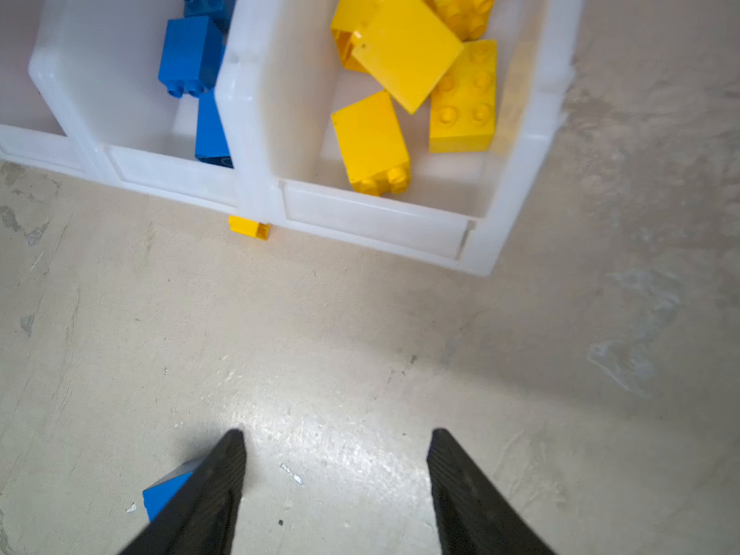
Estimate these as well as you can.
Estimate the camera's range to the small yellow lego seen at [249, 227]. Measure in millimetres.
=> roughly 190 mm
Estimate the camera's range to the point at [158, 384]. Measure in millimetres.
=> roughly 209 mm
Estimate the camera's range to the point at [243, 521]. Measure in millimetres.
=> roughly 193 mm
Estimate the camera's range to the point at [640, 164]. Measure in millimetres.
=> roughly 174 mm
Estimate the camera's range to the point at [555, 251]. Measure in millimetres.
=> roughly 177 mm
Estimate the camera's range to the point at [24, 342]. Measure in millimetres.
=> roughly 233 mm
